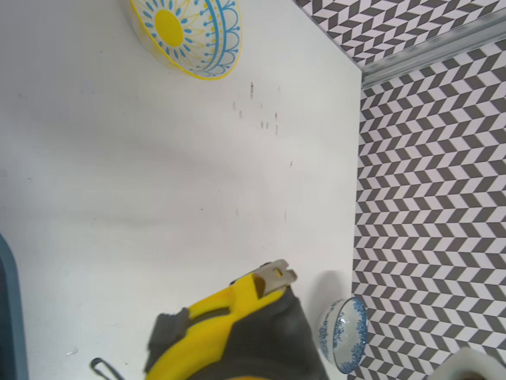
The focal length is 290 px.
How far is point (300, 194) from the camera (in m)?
0.524
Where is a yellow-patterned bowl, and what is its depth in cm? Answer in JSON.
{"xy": [188, 26], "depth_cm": 32.6}
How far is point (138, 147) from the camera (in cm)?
30.4
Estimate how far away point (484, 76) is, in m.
0.544
